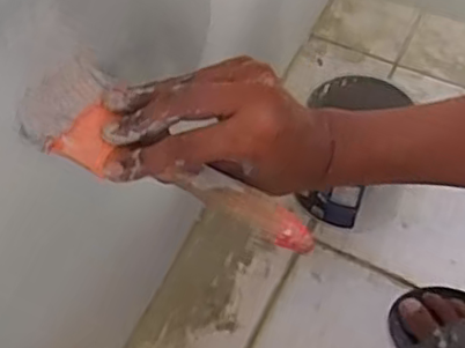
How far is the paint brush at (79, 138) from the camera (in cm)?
41.5
